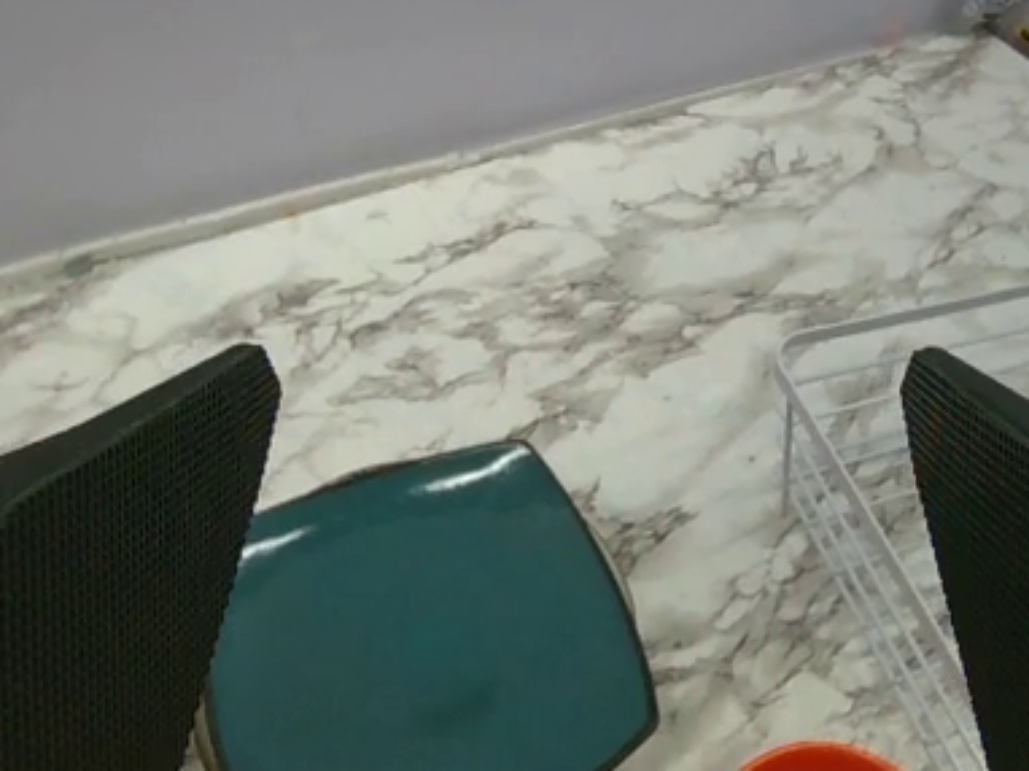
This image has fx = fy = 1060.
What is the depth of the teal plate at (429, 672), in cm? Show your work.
Actual span ≈ 18.7 cm
Opposite edges: (211, 734), (623, 597)
Apparent span = sqrt((623 - 211)^2 + (734 - 597)^2) = 434 px
Depth = focal length * actual span / apparent span = 1060 * 18.7 / 434 = 45.7 cm
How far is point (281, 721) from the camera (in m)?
0.447
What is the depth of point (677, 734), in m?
0.497
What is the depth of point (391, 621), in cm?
48.8
